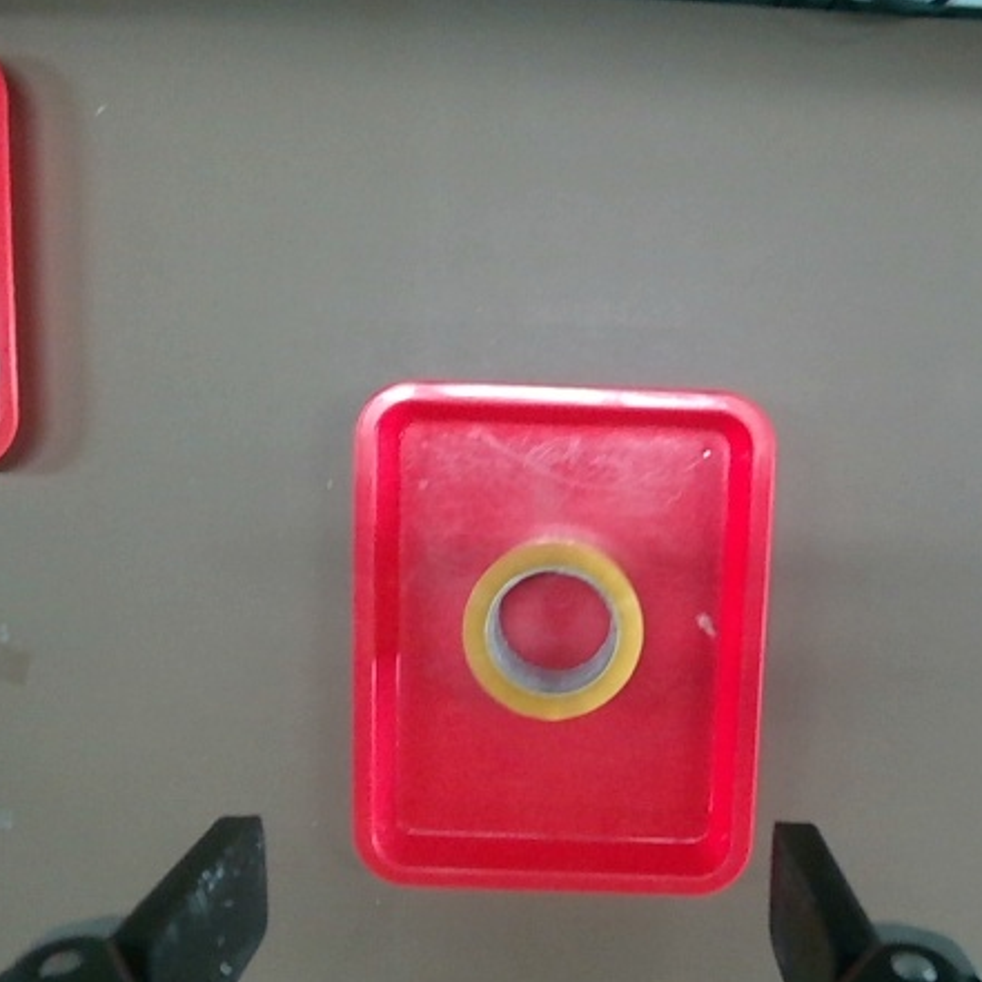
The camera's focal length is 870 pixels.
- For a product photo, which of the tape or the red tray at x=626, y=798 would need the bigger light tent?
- The red tray
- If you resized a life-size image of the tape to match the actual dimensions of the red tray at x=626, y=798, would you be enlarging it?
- Yes
